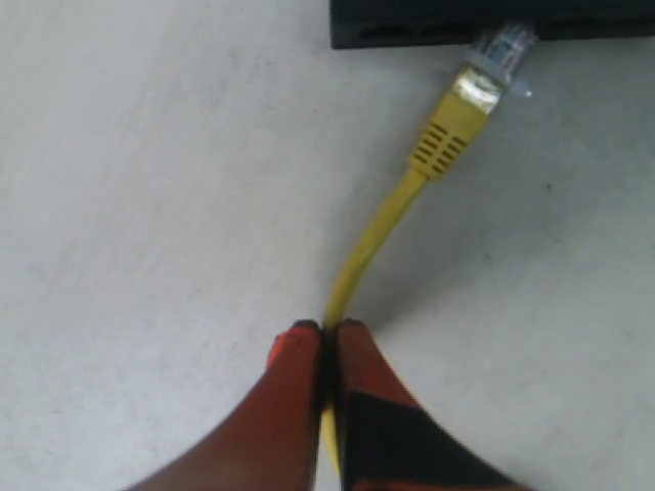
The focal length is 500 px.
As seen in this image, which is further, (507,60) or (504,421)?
(504,421)

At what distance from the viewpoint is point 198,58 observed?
0.129m

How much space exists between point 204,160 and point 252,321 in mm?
45

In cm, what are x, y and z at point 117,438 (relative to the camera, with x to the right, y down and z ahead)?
(-5.8, 6.0, 14.1)

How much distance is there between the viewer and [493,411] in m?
0.138

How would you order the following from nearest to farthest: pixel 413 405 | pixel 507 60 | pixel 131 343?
pixel 413 405 → pixel 507 60 → pixel 131 343

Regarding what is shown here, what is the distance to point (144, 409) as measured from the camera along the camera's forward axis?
14.0 cm

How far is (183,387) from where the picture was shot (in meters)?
0.139

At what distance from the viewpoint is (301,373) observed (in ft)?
0.292

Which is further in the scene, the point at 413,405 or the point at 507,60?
the point at 507,60

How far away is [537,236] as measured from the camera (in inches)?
5.22

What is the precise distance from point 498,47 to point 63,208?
0.115 m

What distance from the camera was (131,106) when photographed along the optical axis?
5.15 inches

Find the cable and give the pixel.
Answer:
(389, 214)

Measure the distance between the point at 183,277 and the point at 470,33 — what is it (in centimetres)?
9.4

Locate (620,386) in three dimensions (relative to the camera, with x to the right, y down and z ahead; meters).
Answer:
(0.079, 0.044, 0.136)

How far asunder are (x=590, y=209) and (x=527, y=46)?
0.046m

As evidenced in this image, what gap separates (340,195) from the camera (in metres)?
0.132
